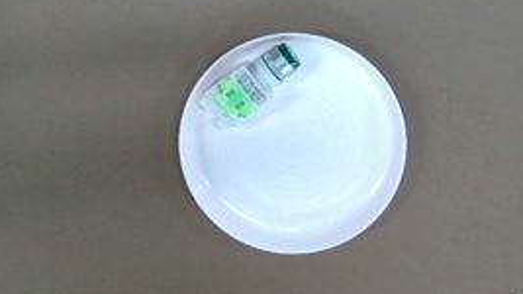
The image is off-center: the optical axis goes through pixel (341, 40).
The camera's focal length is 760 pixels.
**In the camera's frame, with x forward, y right, z down, what is the (x, y, z) position of the switch in millimetres?**
(597, -81, 40)

